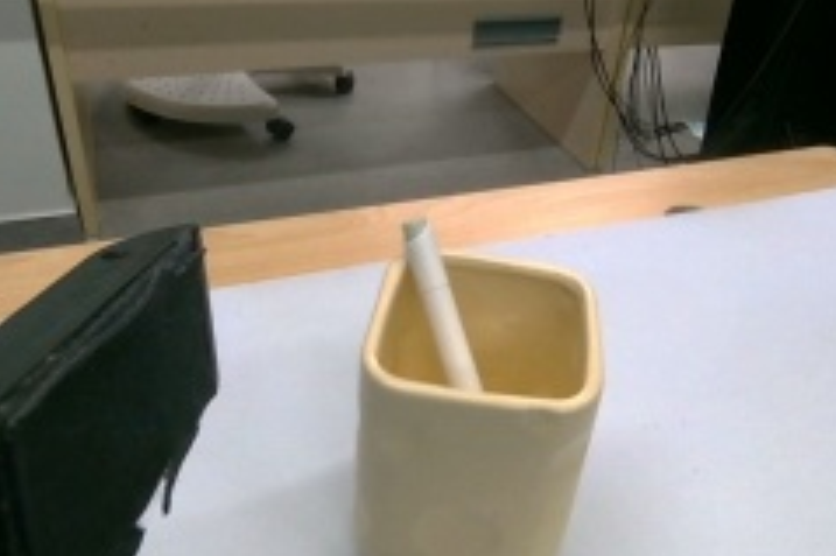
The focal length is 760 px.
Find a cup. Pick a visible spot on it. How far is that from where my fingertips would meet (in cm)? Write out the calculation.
Where the fingertips would meet: at (544, 256), depth ≈ 11.4 cm
Cup: at (470, 459), depth ≈ 25.3 cm
Ahead = object depth − fingertip depth = 25.3 − 11.4 = 13.9 cm
Right of the fingertips ≈ -1.3 cm
Down from the fingertips ≈ 7.7 cm
Total distance = √(ahead² + right² + down²) = √(13.9² + (-1.3)² + 7.7²) = 15.9 cm
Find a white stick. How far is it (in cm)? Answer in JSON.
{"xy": [424, 264], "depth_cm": 29.1}
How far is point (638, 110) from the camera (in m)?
1.910
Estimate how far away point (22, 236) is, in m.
1.380
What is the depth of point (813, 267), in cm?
53.4
